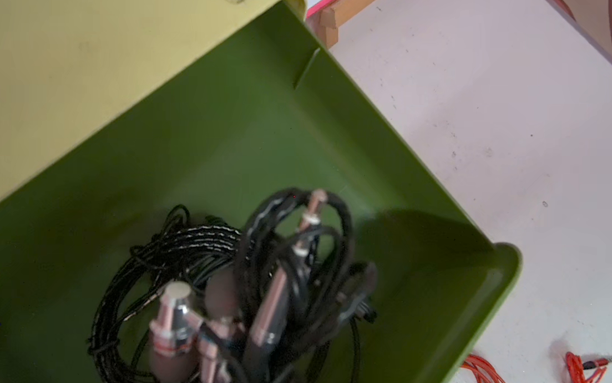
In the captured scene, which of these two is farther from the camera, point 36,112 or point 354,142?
point 354,142

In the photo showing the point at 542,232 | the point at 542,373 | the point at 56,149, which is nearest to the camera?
the point at 56,149

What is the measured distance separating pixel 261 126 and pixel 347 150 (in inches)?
1.78

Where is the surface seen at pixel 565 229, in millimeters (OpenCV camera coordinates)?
(255, 35, 390)

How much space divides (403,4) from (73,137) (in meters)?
0.438

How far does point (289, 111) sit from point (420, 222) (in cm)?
8.5

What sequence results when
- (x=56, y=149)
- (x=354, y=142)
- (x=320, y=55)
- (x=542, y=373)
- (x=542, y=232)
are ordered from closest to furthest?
(x=56, y=149) < (x=320, y=55) < (x=354, y=142) < (x=542, y=373) < (x=542, y=232)

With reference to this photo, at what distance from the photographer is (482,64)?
44.0 cm

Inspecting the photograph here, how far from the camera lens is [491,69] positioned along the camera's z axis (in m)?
0.440

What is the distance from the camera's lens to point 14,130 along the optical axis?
9.9 centimetres

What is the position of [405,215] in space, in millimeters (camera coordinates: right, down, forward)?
(50, 11, 195)

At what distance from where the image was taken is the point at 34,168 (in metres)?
0.097

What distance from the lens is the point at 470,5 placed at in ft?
1.534

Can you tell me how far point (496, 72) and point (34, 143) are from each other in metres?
0.464

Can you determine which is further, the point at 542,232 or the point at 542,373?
the point at 542,232

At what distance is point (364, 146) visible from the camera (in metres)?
0.185

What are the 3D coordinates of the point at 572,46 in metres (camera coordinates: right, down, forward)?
(0.322, -0.166, 0.474)

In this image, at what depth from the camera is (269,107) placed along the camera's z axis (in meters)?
0.190

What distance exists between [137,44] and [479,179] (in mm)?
359

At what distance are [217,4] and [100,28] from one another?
0.128 ft

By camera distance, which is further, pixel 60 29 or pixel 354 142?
pixel 354 142

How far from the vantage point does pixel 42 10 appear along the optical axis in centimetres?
11.2

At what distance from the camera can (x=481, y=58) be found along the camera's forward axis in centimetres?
44.3
